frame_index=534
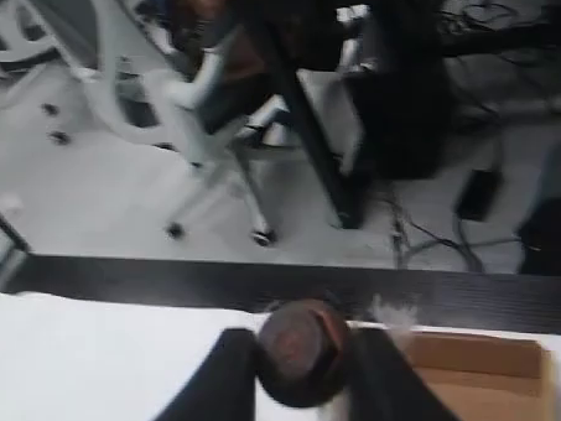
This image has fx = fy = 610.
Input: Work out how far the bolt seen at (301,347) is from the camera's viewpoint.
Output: 0.4 ft.
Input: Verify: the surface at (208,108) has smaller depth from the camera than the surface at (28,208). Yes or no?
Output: Yes.
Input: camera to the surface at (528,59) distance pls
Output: 6.7 ft.
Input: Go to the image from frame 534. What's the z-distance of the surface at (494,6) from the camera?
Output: 7.5 ft.
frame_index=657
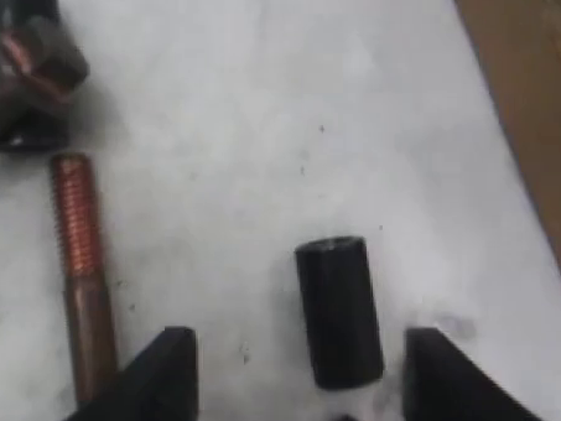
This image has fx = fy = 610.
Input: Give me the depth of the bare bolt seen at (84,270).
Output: 0.5 ft.
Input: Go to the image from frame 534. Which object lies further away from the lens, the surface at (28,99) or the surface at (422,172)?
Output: The surface at (28,99).
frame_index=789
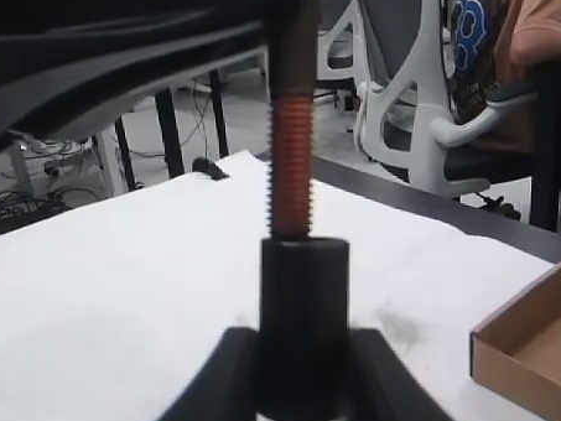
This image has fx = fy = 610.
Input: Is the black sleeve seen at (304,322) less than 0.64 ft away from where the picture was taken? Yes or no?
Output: Yes.
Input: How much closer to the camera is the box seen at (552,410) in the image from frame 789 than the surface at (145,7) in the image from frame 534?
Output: 3.6 ft.
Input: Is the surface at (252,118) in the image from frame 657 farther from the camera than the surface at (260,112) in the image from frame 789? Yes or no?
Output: No.
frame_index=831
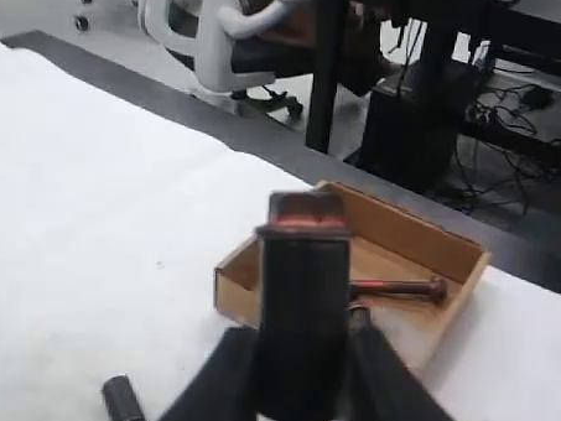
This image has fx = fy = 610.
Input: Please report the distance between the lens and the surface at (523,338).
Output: 1.5 ft.
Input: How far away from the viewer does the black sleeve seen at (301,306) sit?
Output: 0.4 ft.
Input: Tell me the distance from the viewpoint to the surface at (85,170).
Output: 1.9 ft.
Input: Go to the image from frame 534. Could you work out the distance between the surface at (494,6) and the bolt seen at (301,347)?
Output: 8.1 ft.
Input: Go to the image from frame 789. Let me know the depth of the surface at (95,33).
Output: 0.4 ft.
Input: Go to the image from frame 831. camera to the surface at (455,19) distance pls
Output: 4.1 ft.
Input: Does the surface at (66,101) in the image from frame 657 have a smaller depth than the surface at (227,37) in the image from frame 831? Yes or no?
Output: Yes.
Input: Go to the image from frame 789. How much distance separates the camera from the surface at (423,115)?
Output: 5.3 ft.
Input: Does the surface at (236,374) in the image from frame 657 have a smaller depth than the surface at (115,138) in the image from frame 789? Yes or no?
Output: Yes.
